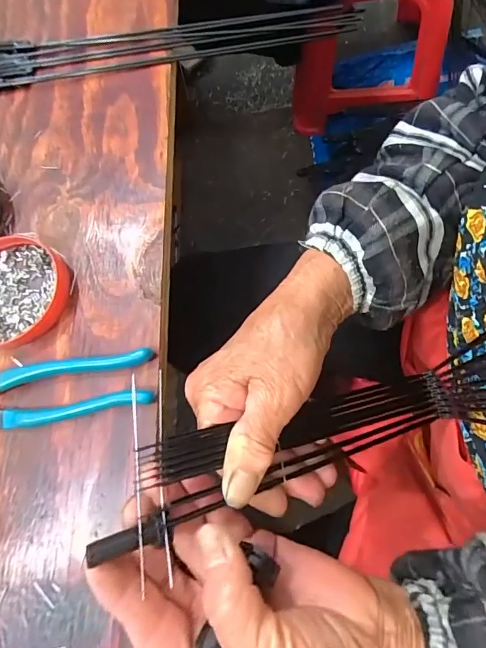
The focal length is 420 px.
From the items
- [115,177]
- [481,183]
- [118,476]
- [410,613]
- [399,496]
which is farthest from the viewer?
[399,496]

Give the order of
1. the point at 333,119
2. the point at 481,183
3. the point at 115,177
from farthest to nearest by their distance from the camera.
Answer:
1. the point at 333,119
2. the point at 115,177
3. the point at 481,183

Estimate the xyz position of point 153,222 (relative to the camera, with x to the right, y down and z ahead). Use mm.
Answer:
(-69, -82, 329)

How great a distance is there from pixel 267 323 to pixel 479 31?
4.745 feet

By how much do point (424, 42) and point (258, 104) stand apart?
1.695 feet

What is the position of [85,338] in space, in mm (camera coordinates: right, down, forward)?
(-110, 7, 319)

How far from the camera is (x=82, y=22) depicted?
0.39 m

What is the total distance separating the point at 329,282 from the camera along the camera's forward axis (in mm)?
248

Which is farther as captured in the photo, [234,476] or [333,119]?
[333,119]

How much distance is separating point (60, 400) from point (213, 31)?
33.3cm

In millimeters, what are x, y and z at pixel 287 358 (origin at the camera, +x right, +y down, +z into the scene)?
(25, 17, 227)

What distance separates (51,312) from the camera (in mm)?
326

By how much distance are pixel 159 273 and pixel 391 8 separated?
135.2 centimetres

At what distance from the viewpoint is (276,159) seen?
3.831 ft

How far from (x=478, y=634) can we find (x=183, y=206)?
1135 mm

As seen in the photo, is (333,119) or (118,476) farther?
(333,119)

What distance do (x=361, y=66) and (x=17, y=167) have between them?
115.7 centimetres

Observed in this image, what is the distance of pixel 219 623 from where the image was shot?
8.02 inches

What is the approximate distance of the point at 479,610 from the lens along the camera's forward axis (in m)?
0.21

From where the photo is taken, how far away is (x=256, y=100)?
122.2 centimetres

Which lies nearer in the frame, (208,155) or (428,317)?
(428,317)

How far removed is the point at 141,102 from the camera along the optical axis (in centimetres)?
34.9

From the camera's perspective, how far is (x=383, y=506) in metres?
0.43
